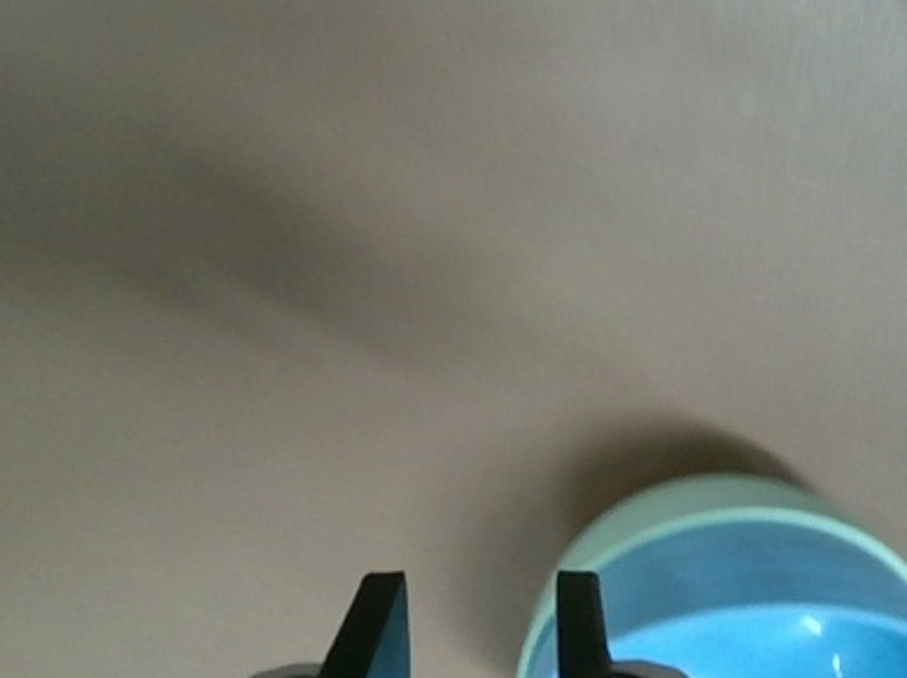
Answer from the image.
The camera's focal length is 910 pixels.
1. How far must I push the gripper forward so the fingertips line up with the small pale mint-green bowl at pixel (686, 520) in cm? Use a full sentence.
The axial distance from the jaws to the small pale mint-green bowl at pixel (686, 520) is 10.0 cm.
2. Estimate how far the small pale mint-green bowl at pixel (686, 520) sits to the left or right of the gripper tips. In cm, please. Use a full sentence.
The lateral move that lines the hand up with the small pale mint-green bowl at pixel (686, 520) is 5.3 cm right.
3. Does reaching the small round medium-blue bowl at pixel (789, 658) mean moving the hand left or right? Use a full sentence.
The side of the gripper that the small round medium-blue bowl at pixel (789, 658) is on is the right.
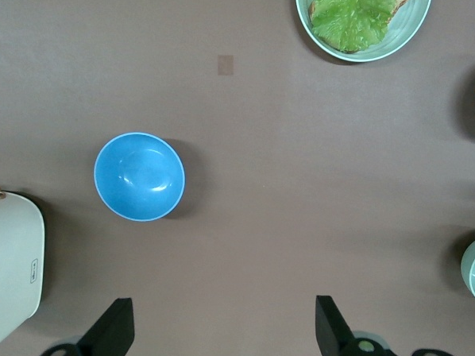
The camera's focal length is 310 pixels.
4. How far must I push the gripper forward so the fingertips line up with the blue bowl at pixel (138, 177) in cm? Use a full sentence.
The axial distance from the jaws to the blue bowl is 34.4 cm.
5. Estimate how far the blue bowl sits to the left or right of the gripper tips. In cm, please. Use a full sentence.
The lateral move that lines the hand up with the blue bowl is 16.5 cm left.
